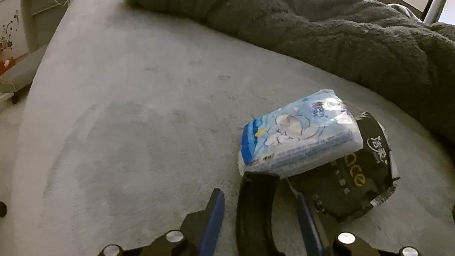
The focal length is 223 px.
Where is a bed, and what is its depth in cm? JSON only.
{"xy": [117, 116], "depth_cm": 15.5}
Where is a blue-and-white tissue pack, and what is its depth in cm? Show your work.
Pixel: (298, 134)
Edge pixels: (239, 160), (351, 115)
Size in the image = √((351 - 239)² + (160 - 115)²) = 121 px
Physical size ≈ 7.5 cm
Depth = focal length · physical size / size in the image = 223 · 7.5 / 121 = 13.8 cm
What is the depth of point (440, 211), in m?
0.155
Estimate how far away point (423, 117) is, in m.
0.236
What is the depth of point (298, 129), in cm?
13.1
